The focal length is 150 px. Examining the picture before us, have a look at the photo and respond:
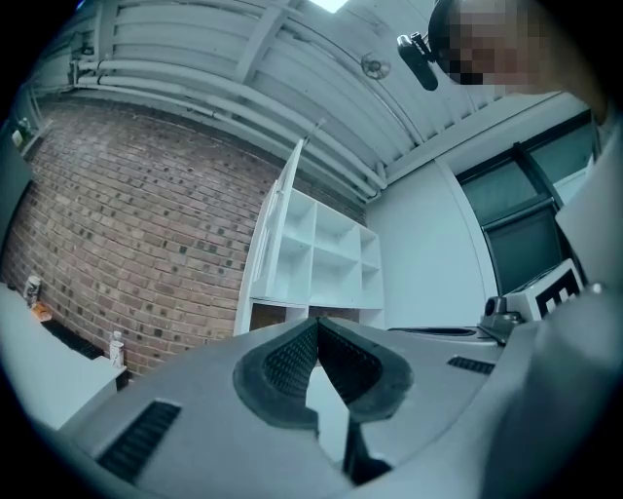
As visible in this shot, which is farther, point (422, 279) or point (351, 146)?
point (351, 146)

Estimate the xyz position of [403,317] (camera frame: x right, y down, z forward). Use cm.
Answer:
(79.9, 60.8, 111.7)

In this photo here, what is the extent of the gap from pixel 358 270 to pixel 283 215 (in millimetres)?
728

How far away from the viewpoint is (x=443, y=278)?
36.92 inches

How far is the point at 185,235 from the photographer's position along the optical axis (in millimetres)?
664

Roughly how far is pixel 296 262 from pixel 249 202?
0.540m

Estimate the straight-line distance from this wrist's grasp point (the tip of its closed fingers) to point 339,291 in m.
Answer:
0.981

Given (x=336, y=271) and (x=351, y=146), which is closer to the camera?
(x=336, y=271)

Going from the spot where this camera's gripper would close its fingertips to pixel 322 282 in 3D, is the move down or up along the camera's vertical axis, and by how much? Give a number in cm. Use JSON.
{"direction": "down", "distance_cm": 18.9}

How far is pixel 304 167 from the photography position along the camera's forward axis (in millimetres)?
1361

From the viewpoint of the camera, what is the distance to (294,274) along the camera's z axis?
860mm

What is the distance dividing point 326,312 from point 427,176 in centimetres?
165.8

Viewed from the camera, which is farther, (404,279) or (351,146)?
(351,146)

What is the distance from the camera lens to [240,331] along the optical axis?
0.493 m

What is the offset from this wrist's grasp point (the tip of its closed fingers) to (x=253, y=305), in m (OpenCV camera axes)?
(-0.355, 0.277, 0.680)

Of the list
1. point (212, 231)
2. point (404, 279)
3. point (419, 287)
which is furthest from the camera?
point (404, 279)

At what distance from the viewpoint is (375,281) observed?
3.646 feet

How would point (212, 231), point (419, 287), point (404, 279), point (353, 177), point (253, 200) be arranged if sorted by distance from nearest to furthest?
point (212, 231)
point (253, 200)
point (419, 287)
point (404, 279)
point (353, 177)

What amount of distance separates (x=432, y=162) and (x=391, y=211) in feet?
2.383

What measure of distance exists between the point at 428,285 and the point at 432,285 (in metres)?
0.034

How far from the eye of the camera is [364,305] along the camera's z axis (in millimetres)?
934

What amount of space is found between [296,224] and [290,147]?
0.724m

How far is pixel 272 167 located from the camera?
1162 mm

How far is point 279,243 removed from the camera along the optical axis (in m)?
0.363

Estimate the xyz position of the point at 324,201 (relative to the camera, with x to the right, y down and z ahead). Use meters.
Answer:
(0.114, -0.479, 1.434)

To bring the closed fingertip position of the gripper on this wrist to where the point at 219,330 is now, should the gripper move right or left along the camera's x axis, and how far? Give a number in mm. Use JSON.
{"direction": "left", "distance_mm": 509}

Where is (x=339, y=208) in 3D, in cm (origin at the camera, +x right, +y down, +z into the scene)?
(28.1, -44.3, 155.0)
